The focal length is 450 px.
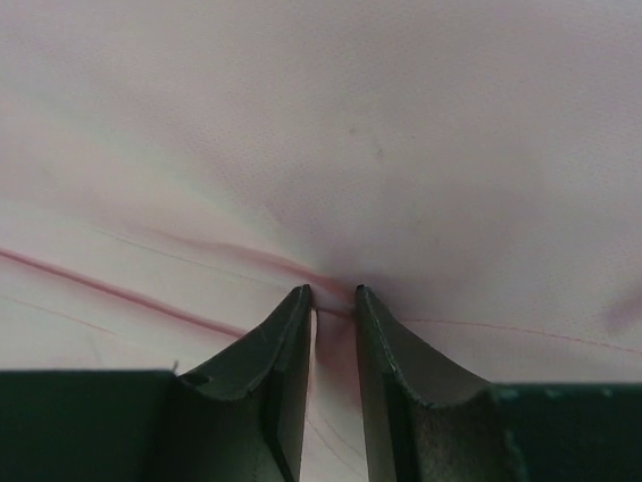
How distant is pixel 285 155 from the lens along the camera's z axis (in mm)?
142

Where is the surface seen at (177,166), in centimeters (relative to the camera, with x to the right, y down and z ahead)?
(-4.8, -2.5, 15.3)

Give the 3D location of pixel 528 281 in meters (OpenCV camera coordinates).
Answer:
(0.065, 0.013, 0.138)

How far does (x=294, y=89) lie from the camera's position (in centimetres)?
13.2

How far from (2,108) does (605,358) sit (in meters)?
0.22

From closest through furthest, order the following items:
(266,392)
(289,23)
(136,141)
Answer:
1. (266,392)
2. (289,23)
3. (136,141)

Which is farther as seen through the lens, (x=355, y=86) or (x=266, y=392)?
(x=355, y=86)

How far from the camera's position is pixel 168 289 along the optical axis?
0.18 m

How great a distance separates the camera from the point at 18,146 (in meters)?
0.17

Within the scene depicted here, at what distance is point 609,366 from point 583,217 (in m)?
0.05

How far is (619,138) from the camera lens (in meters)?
0.12

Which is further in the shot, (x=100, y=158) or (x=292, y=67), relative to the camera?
(x=100, y=158)

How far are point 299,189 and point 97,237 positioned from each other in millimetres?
87

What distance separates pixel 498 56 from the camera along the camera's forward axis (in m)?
0.12

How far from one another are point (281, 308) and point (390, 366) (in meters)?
0.05

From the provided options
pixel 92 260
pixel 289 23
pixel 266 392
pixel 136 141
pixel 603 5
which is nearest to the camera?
pixel 266 392

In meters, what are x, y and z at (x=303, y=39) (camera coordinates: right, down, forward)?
(-0.005, -0.057, 0.126)

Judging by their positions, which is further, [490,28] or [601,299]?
[601,299]

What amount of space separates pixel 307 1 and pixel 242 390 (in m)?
0.10

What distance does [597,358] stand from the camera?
0.466ft

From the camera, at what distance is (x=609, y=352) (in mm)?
140

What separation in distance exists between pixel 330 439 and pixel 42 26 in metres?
0.18

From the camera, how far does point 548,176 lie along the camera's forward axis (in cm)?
12.4
